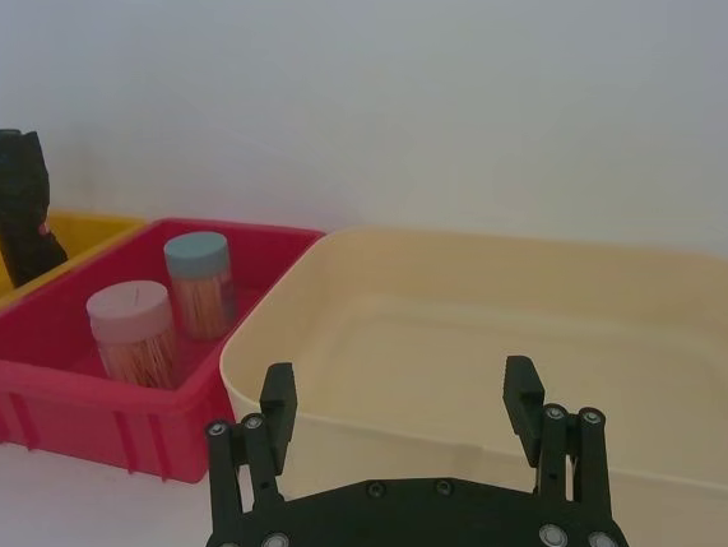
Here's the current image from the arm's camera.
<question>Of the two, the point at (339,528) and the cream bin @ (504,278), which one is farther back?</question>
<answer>cream bin @ (504,278)</answer>
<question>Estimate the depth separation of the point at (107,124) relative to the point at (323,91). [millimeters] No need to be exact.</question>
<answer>65</answer>
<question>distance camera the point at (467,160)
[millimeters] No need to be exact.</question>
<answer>426</answer>
